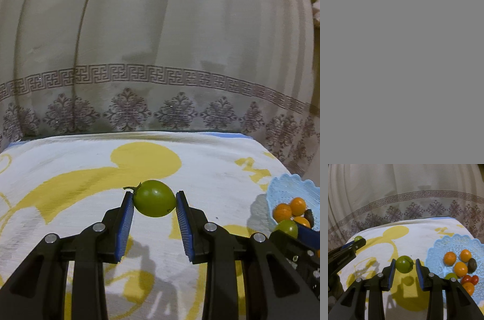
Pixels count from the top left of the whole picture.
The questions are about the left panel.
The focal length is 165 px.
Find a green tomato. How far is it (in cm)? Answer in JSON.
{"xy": [154, 198], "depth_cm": 11.1}
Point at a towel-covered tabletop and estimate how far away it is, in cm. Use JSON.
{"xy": [209, 164], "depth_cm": 35.5}
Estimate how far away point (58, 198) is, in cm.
23.2
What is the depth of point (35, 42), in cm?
26.8
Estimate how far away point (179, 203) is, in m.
0.11
